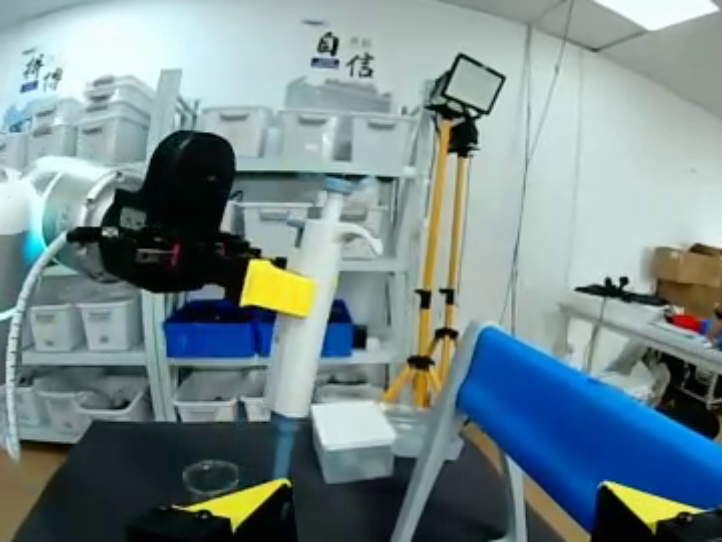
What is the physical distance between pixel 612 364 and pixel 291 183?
256.9 cm

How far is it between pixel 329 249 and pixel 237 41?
2.446 m

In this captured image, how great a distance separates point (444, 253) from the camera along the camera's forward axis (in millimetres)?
2410

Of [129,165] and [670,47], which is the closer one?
[129,165]

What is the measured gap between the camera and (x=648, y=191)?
8.896 ft

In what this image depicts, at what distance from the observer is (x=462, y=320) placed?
2521 mm

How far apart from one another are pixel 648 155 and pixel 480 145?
151.5cm

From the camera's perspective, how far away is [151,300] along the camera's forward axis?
173.3cm

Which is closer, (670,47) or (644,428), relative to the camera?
(644,428)

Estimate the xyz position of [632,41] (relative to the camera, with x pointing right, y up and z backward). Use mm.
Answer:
(1735, 1715, -2190)

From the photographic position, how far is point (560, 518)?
4.465 feet

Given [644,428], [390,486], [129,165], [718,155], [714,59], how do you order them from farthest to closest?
[718,155] > [714,59] > [129,165] > [390,486] > [644,428]

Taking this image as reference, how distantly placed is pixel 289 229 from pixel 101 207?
145.3 centimetres

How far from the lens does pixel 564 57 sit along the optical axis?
250.3 cm

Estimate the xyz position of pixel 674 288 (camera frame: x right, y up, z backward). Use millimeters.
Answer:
(2367, -46, -2590)

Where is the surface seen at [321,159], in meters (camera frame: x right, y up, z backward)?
(-0.185, 0.494, -1.838)

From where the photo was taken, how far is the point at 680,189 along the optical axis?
2770 mm

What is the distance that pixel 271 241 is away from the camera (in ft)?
5.687

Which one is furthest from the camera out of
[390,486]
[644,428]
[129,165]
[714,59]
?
[714,59]

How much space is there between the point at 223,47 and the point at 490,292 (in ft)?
7.280

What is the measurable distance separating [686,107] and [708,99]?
0.777 ft

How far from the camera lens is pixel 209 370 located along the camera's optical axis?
2.129 meters

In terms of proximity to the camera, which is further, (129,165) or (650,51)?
(650,51)
